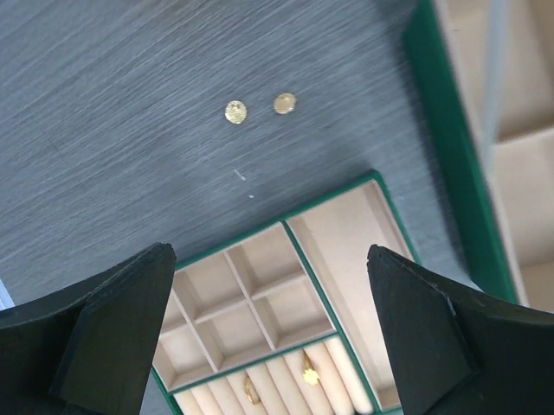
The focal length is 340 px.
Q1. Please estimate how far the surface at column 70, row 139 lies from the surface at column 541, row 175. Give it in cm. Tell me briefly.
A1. Around 33.4 centimeters, point to point.

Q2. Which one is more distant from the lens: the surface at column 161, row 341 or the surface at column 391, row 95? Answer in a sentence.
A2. The surface at column 161, row 341 is deeper.

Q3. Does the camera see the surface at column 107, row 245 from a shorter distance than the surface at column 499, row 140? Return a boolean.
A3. False

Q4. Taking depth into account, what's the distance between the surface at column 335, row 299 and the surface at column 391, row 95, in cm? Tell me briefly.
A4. Best guess: 14.4 centimeters.

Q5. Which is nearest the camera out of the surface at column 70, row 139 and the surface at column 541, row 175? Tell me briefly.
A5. The surface at column 541, row 175, it seems.

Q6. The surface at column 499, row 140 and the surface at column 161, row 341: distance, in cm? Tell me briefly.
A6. approx 28.2 centimeters

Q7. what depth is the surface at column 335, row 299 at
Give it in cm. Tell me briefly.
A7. Approximately 24.3 centimeters.

